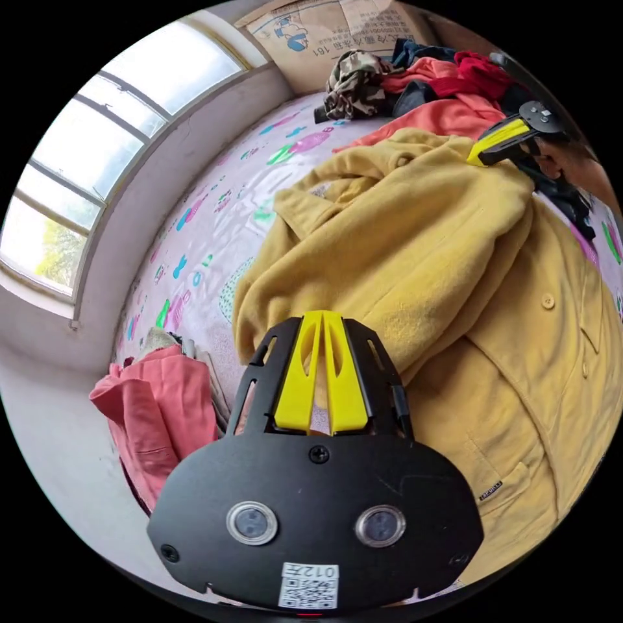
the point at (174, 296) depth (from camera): 0.47 metres.
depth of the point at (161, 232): 0.86 metres.
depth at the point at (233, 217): 0.44 metres.
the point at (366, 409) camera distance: 0.07 metres.
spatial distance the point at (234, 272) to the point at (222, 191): 0.47 metres.
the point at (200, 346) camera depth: 0.35 metres.
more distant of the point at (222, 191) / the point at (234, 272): The point at (222, 191).
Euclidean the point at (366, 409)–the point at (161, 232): 1.42 metres.
